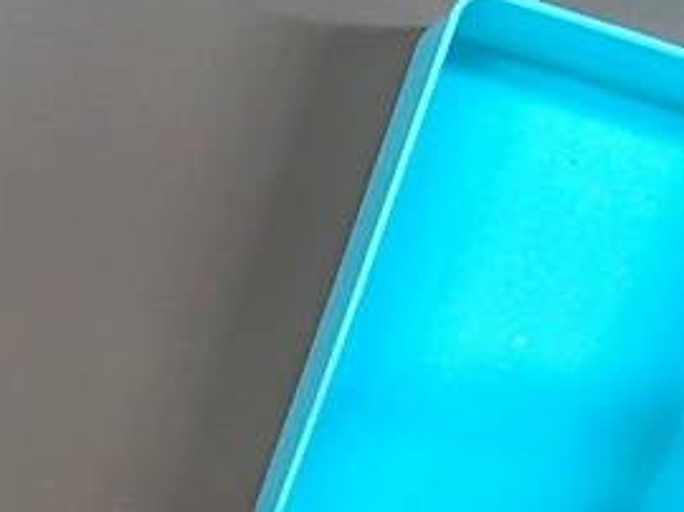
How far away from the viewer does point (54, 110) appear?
0.526 meters

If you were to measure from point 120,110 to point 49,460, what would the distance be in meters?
0.209

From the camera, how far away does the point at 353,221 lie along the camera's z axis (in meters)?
0.560

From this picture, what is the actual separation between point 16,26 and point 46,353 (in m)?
0.182

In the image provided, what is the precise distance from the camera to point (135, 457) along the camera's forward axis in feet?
1.853

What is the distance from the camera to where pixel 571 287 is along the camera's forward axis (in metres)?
0.582

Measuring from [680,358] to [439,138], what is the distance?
0.189 m

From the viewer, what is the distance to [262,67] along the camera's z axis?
539mm

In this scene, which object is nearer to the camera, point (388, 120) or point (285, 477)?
point (285, 477)

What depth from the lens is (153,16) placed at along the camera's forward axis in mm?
527

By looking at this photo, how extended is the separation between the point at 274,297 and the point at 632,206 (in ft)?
0.660

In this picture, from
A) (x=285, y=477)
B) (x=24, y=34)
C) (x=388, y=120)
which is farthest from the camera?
(x=388, y=120)

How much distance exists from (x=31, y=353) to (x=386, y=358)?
8.06 inches

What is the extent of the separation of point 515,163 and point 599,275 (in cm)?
8.0

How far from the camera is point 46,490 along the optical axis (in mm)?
560

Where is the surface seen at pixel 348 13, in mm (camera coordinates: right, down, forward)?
(1, -127, 542)

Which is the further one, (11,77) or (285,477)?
(11,77)

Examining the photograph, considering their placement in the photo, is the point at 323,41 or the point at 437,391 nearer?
the point at 323,41

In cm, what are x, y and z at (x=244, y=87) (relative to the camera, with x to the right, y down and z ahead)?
(-5.4, -9.0, 54.0)

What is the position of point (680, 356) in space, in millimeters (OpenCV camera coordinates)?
(189, 59, 596)

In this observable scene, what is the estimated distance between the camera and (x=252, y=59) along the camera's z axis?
0.538 meters

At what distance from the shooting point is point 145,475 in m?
0.567

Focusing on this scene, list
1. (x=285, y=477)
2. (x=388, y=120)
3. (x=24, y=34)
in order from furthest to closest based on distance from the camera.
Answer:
(x=388, y=120)
(x=24, y=34)
(x=285, y=477)
